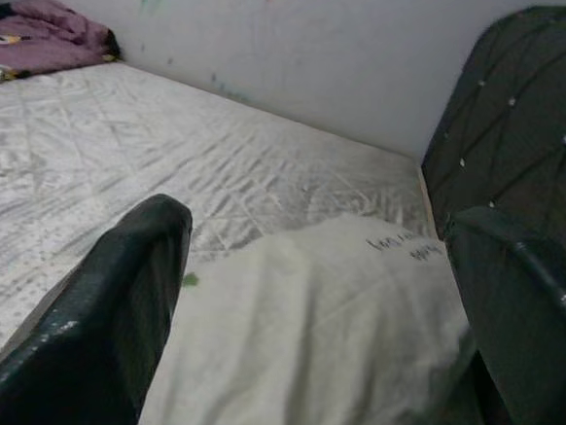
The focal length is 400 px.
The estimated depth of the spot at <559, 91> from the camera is 624 millimetres.
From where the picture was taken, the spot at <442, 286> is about 520 millimetres away.
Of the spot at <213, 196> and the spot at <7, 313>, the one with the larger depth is the spot at <213, 196>.
